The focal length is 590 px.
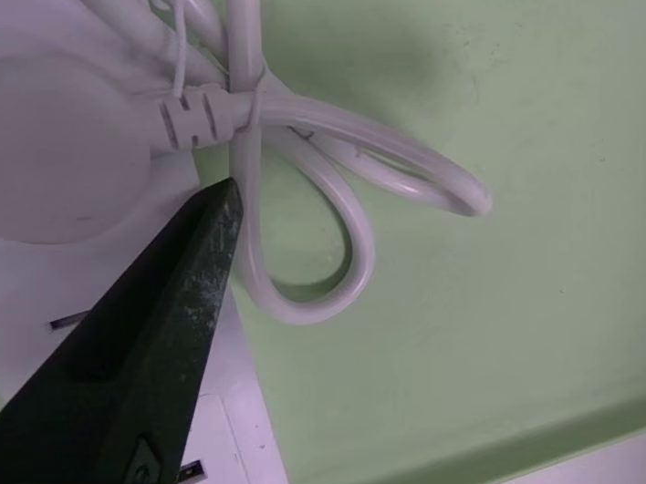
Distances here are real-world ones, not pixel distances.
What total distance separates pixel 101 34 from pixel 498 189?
118 mm

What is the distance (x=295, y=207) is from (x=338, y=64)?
0.040m

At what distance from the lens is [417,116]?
0.164m

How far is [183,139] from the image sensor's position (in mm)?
117

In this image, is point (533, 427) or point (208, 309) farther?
point (533, 427)

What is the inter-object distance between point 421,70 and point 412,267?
0.059 m

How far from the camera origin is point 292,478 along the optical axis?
0.625 feet

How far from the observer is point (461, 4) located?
15.7cm

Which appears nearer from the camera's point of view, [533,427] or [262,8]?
[262,8]

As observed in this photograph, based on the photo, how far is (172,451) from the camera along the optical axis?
0.301 feet

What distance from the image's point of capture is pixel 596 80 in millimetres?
178

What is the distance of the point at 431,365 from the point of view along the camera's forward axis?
0.193 m

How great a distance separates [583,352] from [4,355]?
18.4 cm

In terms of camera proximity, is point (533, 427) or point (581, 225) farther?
point (533, 427)

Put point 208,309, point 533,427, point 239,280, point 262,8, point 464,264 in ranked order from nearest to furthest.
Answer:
1. point 208,309
2. point 262,8
3. point 239,280
4. point 464,264
5. point 533,427

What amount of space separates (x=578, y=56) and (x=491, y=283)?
0.078 metres

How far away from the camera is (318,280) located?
0.564 ft

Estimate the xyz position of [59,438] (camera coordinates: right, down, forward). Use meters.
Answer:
(-0.029, 0.022, 0.072)

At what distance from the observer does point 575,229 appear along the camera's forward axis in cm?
19.4

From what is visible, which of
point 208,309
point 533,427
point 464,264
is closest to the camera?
point 208,309

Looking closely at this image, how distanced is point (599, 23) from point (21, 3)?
0.506 feet

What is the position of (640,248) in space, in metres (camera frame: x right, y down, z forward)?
(0.120, 0.003, 0.207)

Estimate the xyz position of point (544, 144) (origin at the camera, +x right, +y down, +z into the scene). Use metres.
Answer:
(0.071, -0.031, 0.179)
